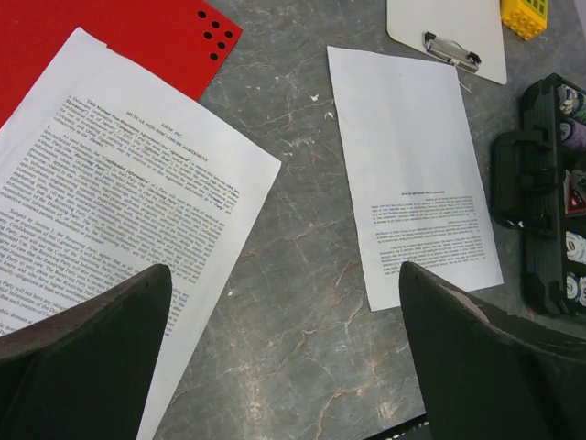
Moving straight along its axis, the tool tip reaches the level of the sheet at (409, 156) after 27.6 centimetres.
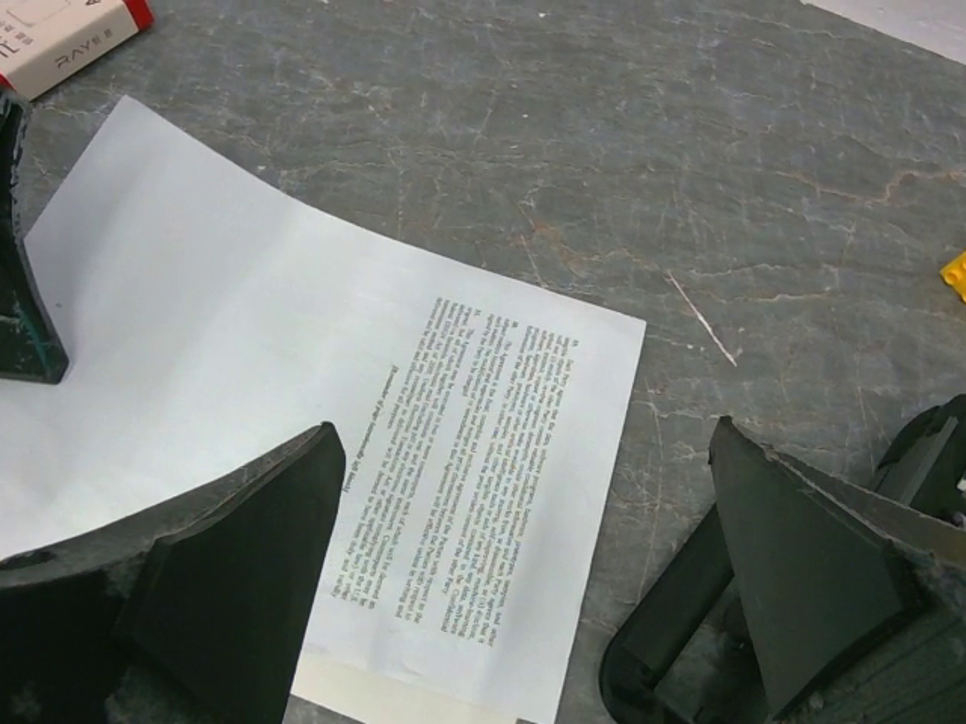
Moving straight along its axis, the tool tip reaches the level of the sheet at (257, 323) after 14.8 centimetres.
